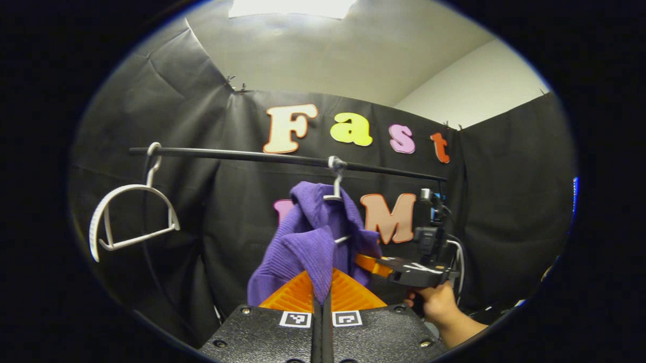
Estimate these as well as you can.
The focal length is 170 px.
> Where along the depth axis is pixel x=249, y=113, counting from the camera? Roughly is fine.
82 cm
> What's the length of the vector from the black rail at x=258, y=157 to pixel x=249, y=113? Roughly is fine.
73 cm
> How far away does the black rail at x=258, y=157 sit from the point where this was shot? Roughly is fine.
28 cm
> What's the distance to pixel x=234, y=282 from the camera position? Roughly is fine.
53 cm
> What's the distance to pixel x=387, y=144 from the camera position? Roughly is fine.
89 cm
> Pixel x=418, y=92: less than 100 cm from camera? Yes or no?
No
